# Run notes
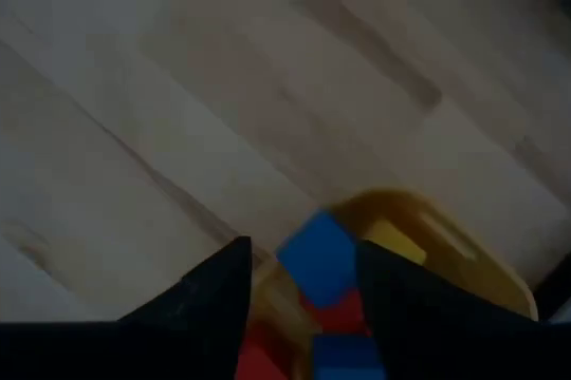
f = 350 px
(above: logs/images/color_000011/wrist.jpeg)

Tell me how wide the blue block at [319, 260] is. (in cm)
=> 3.2 cm.
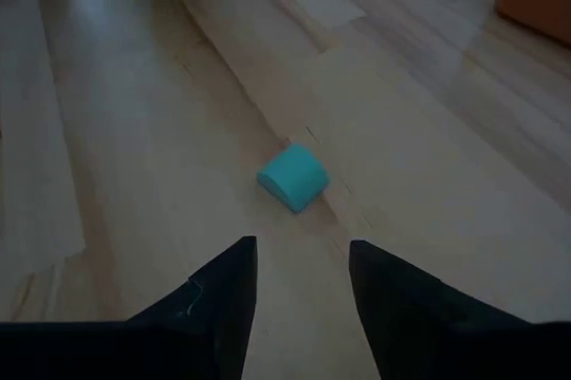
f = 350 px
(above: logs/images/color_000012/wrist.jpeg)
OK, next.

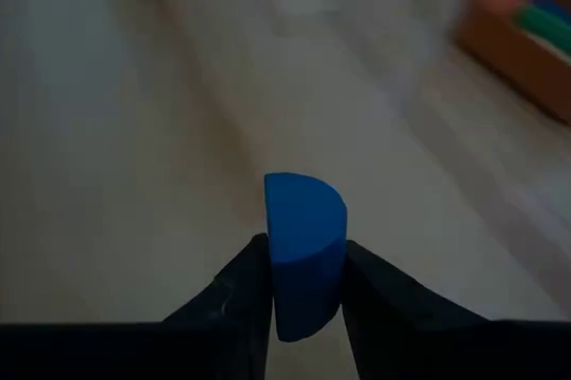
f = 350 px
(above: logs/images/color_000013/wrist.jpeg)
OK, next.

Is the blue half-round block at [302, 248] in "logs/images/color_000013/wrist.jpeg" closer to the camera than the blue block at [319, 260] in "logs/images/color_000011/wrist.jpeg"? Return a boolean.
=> True
